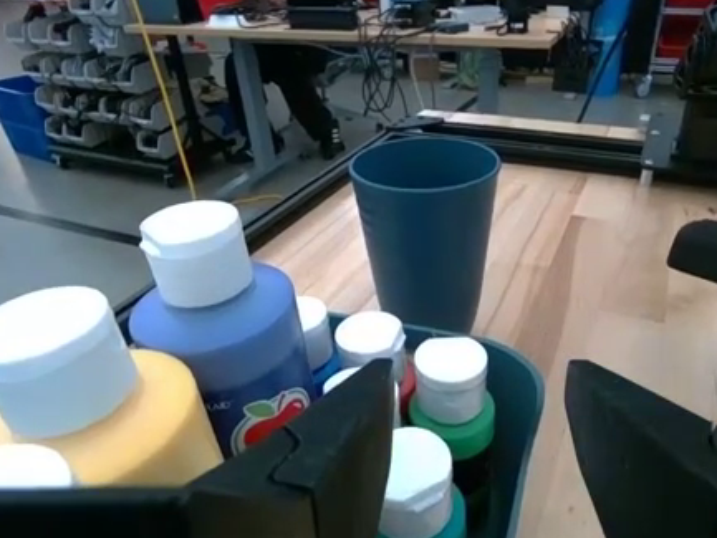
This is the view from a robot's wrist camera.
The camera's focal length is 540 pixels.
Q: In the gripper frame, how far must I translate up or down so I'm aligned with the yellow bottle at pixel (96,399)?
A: To bring the jaws onto the yellow bottle at pixel (96,399) vertically in the wrist view, the gripper should travel 5 millimetres down.
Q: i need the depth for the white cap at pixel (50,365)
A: The depth of the white cap at pixel (50,365) is 104 millimetres.
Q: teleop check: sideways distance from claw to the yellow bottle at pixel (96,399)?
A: Measured left/right from the fingertips, the yellow bottle at pixel (96,399) sits 83 millimetres to the left.
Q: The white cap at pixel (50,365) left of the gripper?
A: yes
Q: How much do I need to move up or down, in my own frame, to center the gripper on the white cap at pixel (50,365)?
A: To bring the jaws onto the white cap at pixel (50,365) vertically in the wrist view, the gripper should travel 7 millimetres up.
